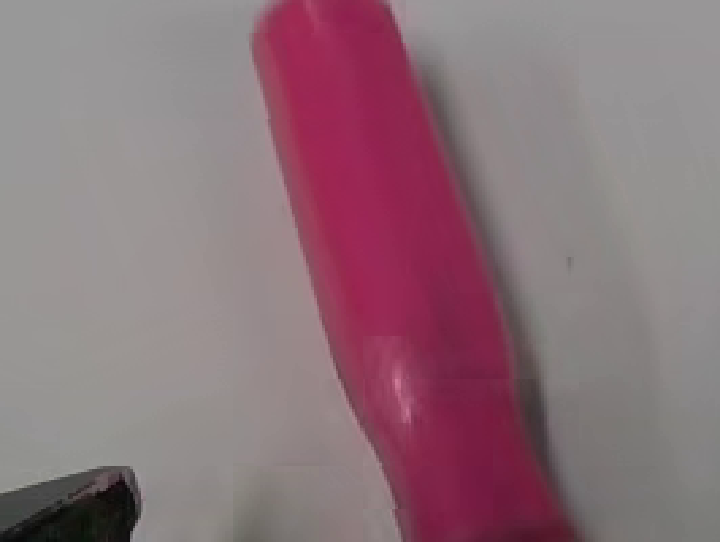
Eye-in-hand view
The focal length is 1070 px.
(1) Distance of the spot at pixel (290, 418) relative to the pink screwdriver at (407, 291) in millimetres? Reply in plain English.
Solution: It comes to 20 millimeters.
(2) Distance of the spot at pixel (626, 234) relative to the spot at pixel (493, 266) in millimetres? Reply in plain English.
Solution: It comes to 19 millimeters.
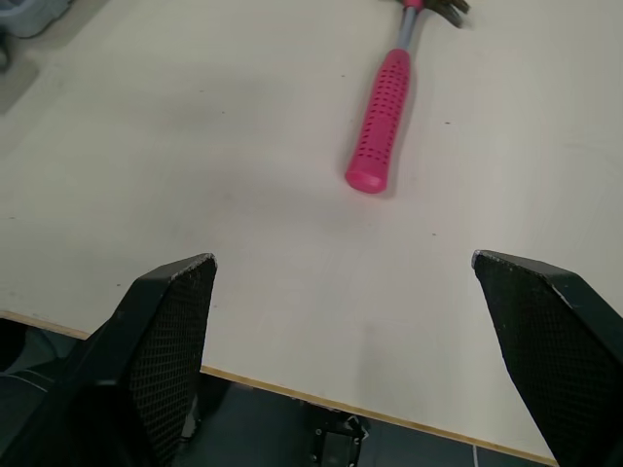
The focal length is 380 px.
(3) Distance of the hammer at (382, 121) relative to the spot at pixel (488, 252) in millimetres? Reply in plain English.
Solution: It comes to 125 millimeters.
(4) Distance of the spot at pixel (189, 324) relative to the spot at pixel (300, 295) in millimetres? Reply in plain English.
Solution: It comes to 102 millimeters.
